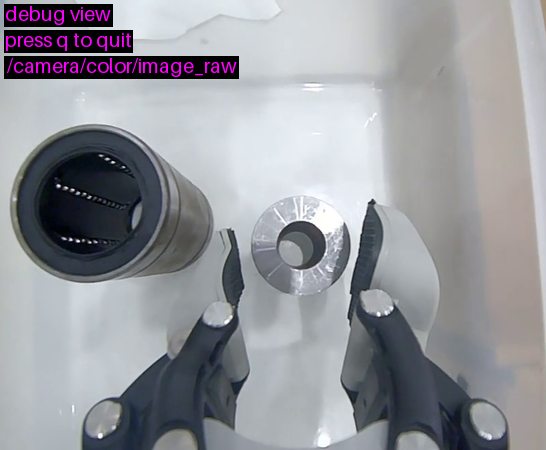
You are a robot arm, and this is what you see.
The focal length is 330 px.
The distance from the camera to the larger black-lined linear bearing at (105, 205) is 0.149 meters.
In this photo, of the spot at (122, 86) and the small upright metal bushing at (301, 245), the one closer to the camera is the small upright metal bushing at (301, 245).
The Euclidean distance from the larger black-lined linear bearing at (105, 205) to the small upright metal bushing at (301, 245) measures 0.089 meters.
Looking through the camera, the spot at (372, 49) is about 0.157 meters away.
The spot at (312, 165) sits 0.179 meters from the camera.
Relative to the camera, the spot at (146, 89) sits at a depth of 0.185 meters.
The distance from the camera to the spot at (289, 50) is 0.158 meters.
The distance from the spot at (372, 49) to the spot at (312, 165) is 0.066 meters.
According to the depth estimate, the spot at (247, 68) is 0.173 meters from the camera.
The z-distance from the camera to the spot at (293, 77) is 0.179 meters.
